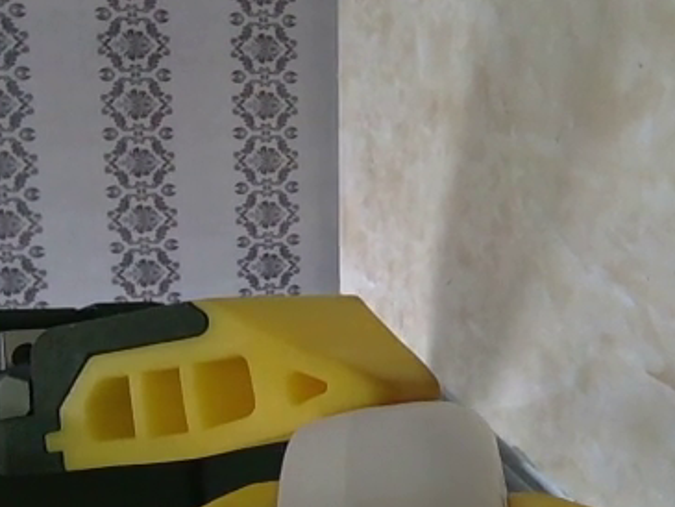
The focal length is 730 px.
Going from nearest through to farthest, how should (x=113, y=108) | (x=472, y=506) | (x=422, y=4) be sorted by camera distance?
(x=472, y=506), (x=422, y=4), (x=113, y=108)

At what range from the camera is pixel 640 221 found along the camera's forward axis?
0.290 metres

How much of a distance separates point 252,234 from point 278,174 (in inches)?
2.84

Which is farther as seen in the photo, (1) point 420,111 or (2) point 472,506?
(1) point 420,111

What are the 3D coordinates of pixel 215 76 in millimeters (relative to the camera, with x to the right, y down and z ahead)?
(-129, -188, 785)

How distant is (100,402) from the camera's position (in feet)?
0.443

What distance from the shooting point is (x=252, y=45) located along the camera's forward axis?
78.8 centimetres

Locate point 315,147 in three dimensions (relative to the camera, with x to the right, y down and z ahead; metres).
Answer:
(-0.024, -0.119, 0.821)

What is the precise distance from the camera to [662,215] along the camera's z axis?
27.6 cm

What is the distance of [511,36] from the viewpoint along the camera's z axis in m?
0.388

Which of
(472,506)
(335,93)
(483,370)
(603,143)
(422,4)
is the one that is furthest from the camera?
(335,93)

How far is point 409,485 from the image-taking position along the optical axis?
3.19 inches

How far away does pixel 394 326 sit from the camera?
0.619m

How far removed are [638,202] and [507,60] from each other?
0.139 metres

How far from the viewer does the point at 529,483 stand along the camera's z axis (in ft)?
1.301

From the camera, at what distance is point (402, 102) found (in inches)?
22.35

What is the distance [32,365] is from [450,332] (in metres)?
0.381

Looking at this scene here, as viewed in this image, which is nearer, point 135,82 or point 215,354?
point 215,354

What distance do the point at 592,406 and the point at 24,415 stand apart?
0.261 metres

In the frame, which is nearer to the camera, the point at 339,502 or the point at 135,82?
the point at 339,502

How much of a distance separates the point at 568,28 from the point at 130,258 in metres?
0.577

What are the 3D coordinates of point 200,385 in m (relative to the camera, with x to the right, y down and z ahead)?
(-0.023, 0.022, 0.124)

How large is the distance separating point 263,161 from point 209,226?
92mm
